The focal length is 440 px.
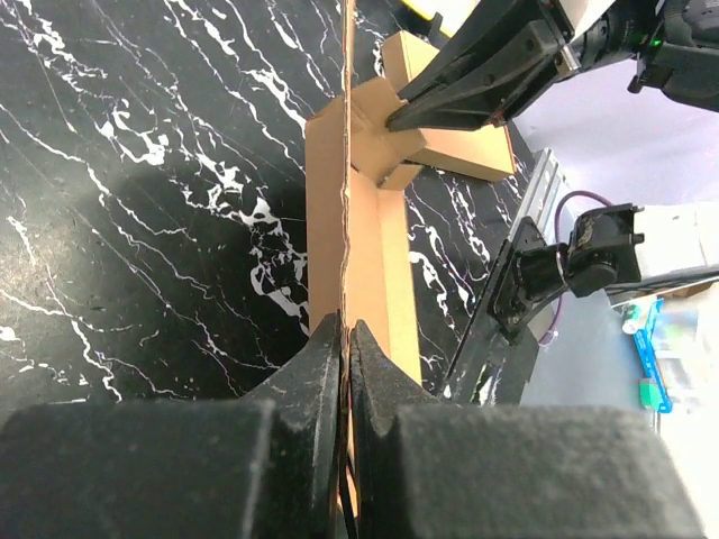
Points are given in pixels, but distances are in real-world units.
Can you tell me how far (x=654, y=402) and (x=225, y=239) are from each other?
2.864ft

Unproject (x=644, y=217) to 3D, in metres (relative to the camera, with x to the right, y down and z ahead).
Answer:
(0.315, -0.059, 0.468)

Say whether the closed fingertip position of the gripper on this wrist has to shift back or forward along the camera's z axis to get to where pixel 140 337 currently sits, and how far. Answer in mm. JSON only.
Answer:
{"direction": "forward", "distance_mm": 107}

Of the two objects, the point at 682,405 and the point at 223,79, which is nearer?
the point at 223,79

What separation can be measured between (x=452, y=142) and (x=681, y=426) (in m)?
0.826

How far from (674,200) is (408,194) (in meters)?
0.542

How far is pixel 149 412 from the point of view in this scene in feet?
0.110

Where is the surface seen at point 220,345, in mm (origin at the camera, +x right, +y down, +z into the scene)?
(-86, 48, 288)

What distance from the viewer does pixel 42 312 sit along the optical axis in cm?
22.6

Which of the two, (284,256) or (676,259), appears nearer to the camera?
(284,256)

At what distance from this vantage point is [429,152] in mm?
460

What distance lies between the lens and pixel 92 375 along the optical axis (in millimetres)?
236

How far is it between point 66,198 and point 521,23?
30.4 cm

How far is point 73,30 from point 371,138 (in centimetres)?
21.0

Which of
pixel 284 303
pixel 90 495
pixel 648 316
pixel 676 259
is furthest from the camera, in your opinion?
pixel 648 316

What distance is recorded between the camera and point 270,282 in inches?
12.78

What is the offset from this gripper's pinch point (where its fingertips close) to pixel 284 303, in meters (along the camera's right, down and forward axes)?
(-0.048, 0.004, 0.180)

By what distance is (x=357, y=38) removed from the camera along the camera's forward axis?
1.512 feet

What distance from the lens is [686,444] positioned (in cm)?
88.7

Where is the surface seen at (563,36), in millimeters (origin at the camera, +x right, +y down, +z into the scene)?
(135, -150, 277)

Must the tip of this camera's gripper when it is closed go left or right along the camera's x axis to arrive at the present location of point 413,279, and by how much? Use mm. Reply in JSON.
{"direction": "right", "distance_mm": 64}

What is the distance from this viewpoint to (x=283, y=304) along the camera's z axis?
0.328 metres

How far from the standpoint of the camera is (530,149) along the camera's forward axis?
2.518 feet

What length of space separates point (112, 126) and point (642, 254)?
49.4 centimetres

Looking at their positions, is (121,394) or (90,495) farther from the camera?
(121,394)

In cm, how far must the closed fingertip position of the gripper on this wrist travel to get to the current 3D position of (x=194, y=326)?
16.4

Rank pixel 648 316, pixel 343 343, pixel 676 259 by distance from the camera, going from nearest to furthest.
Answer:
pixel 343 343
pixel 676 259
pixel 648 316
